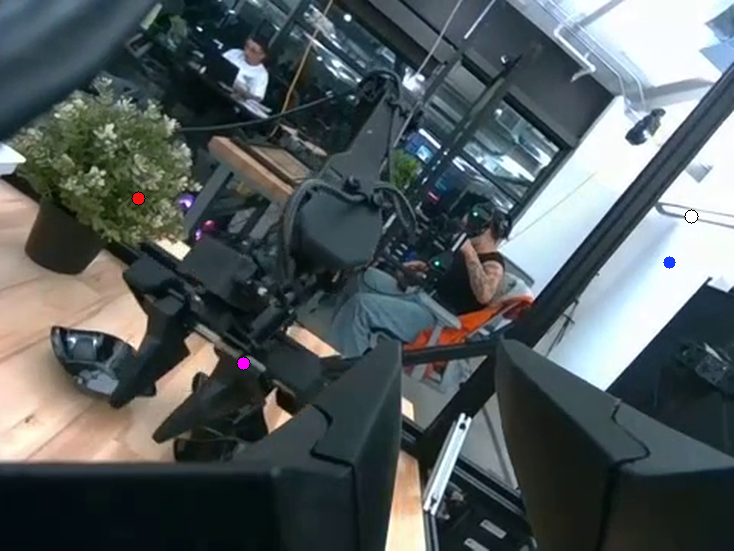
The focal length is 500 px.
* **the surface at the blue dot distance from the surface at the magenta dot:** 4.20 meters.
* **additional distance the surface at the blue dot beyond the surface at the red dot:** 3.20 meters.
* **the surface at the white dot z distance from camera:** 3.65 meters.
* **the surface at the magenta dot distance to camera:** 0.40 meters.
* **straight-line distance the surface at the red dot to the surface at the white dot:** 4.17 meters.
